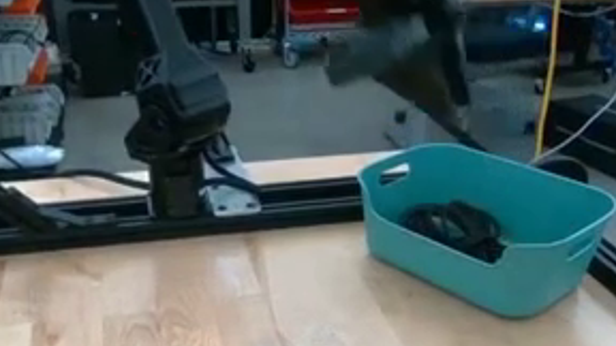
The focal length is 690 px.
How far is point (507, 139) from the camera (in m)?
3.08
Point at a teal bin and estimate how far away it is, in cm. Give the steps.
Location: (550, 210)
Endpoints: (361, 189), (587, 264)
Span in pixels = sqrt((587 - 361)^2 + (264 - 189)^2) = 238 px
Actual span: about 20.5 cm
Depth = focal length * actual span / span in pixels = 690 * 20.5 / 238 = 59.4 cm
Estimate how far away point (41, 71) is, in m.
3.01
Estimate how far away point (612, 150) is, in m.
2.81
